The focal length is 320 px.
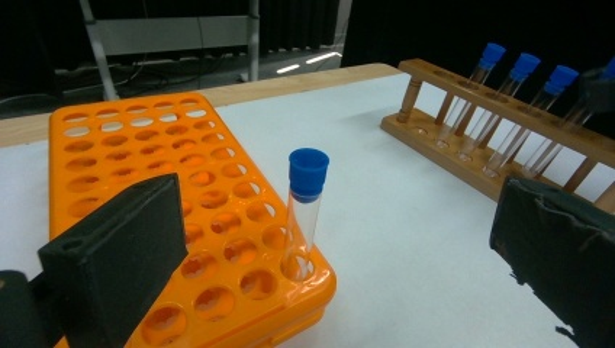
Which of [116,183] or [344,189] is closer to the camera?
[116,183]

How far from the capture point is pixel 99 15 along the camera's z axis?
157.6 centimetres

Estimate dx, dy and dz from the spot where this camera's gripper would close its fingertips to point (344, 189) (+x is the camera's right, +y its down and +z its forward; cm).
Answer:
(2.5, 0.7, 18.5)

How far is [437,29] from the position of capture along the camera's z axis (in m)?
1.109

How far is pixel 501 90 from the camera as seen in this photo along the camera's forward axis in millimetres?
301

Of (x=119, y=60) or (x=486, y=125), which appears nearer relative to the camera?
(x=486, y=125)

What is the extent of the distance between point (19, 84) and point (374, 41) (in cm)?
154.7

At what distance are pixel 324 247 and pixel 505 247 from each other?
0.171 meters

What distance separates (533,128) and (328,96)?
258 millimetres

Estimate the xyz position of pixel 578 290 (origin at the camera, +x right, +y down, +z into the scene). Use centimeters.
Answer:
(5.4, 2.3, 6.2)

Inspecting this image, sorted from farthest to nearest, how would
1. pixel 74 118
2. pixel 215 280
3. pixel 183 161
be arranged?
pixel 74 118
pixel 183 161
pixel 215 280

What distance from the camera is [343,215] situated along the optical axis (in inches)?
10.70

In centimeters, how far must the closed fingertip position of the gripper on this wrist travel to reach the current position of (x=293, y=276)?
6.9

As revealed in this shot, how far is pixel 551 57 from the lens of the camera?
0.841 m

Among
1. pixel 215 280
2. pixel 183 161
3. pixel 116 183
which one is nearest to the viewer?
pixel 215 280

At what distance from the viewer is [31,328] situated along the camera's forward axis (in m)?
0.046

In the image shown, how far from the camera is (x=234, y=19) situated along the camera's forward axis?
1.622 m

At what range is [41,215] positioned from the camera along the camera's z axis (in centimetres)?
23.3

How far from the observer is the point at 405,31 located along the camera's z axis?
4.035 feet

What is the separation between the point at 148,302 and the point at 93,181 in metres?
0.171

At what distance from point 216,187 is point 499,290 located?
0.710 feet

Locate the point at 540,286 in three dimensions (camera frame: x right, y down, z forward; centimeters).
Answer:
(5.2, 2.5, 7.0)

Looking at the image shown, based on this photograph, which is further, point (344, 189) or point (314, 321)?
point (344, 189)

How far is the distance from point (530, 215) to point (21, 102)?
6.679ft

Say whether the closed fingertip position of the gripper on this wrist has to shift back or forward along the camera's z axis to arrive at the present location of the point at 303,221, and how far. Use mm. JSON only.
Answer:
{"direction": "forward", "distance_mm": 30}

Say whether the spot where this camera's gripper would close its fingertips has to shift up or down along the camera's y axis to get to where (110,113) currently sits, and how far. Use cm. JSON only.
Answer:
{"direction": "up", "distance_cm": 6.0}

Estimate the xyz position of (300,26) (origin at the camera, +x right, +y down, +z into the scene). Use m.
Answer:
(-0.050, -1.104, 2.346)
